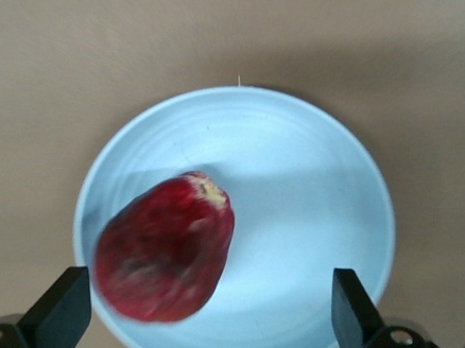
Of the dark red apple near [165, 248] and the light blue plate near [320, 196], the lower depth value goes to the dark red apple.
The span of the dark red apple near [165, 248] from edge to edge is 8.3 centimetres.
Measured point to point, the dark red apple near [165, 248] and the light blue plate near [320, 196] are 11.3 centimetres apart.
